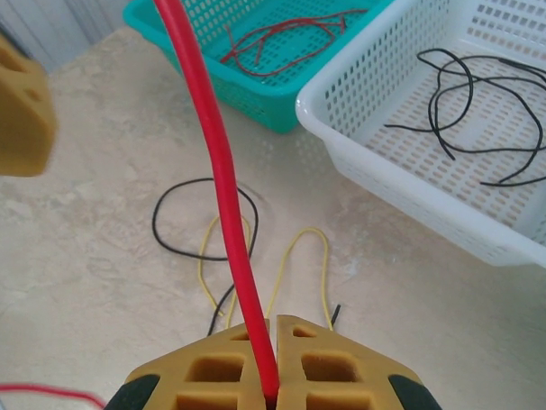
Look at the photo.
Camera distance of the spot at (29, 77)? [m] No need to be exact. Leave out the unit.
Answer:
0.11
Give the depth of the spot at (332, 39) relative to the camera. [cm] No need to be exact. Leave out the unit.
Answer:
51
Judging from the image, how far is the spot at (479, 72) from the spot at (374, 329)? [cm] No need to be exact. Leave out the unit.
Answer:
35
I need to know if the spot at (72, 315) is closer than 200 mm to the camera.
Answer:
no
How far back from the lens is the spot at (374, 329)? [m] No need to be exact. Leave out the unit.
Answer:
0.32
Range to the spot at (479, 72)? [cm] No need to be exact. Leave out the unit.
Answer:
45
